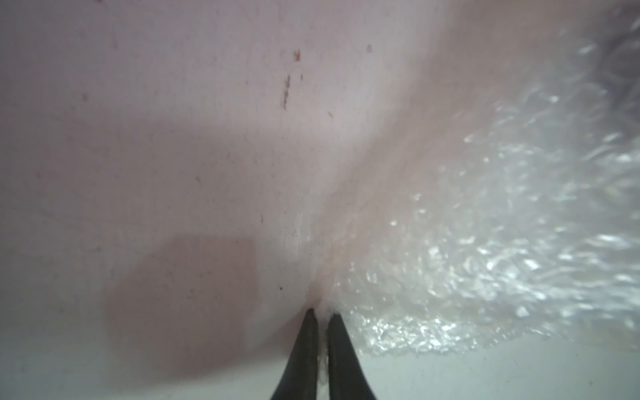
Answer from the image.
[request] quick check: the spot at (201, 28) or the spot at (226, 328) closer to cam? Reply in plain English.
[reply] The spot at (201, 28).
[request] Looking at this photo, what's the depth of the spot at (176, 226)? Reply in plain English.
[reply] About 7.5cm from the camera.
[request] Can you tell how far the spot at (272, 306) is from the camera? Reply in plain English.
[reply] I'd estimate 9.0cm.
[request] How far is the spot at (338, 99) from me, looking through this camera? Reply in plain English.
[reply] I'd say 7.5cm.
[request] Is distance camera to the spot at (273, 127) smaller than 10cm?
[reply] yes
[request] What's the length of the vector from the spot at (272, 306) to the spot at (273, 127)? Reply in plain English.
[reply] Best guess: 6.5cm.
